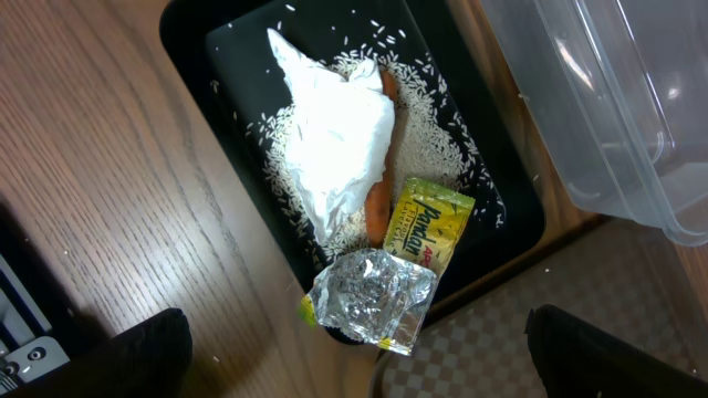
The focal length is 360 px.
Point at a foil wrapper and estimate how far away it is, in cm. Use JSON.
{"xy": [370, 294], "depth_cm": 25.8}
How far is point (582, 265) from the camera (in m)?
0.318
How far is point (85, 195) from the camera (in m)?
0.271
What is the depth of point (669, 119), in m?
0.314
